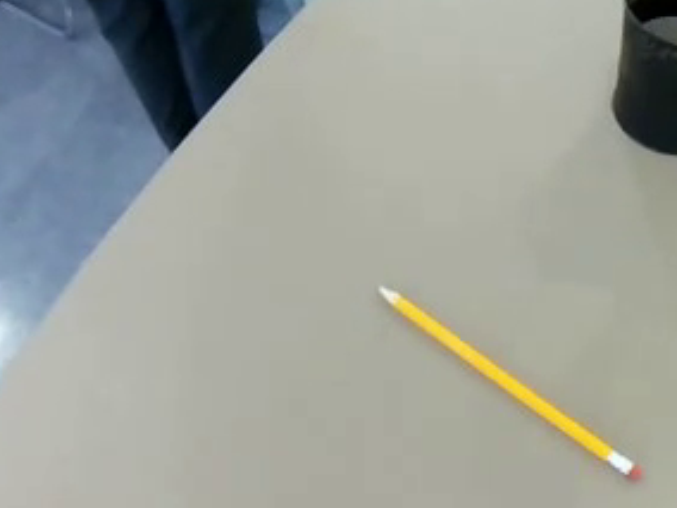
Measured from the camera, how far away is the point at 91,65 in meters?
2.065

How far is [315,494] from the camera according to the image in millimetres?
459

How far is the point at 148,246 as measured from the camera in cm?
56.7

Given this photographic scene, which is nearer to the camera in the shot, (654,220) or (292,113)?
(654,220)

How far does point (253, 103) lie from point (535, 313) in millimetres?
257

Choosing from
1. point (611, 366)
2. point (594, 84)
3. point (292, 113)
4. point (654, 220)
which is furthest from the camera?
point (292, 113)

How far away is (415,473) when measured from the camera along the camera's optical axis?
45.2 centimetres

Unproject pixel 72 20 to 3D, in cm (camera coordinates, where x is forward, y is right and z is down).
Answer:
(217.6, -71.4, -61.9)

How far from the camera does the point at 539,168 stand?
533 millimetres

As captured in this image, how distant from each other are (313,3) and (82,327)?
0.298 meters

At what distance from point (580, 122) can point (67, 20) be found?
193.2 cm

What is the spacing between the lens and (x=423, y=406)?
47.1cm

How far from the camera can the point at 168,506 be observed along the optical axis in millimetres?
474

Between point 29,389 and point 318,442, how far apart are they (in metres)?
0.199

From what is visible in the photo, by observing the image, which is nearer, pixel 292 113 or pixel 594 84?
pixel 594 84

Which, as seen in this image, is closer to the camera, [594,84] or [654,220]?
[654,220]

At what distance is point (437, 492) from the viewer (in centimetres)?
44.5

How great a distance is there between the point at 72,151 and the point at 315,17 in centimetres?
142.7

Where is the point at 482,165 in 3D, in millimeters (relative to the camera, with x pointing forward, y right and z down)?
(544, 91, -57)

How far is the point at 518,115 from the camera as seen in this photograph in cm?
55.8

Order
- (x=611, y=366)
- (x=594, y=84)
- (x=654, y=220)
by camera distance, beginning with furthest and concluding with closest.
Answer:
(x=594, y=84) > (x=654, y=220) > (x=611, y=366)

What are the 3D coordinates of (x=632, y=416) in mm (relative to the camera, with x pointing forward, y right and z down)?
(442, 158, 87)

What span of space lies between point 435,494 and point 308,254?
0.564 ft
